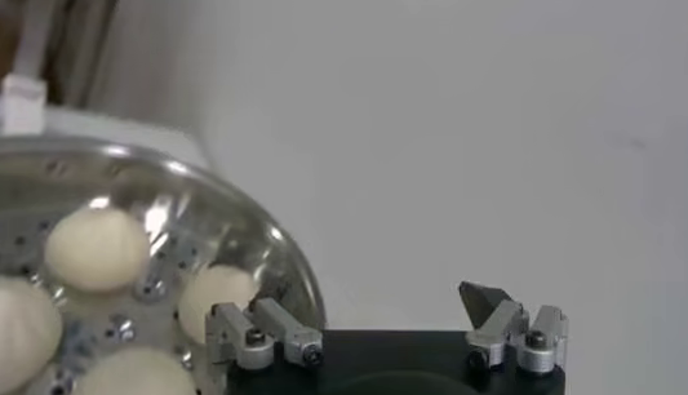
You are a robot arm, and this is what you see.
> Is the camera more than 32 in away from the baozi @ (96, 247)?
no
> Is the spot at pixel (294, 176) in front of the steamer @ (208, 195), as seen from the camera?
no
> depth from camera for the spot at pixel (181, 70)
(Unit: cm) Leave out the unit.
105.2
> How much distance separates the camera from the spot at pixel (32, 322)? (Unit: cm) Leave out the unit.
29.9
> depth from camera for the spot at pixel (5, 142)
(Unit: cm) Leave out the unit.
32.7
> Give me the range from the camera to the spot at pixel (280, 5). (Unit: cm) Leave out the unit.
75.6
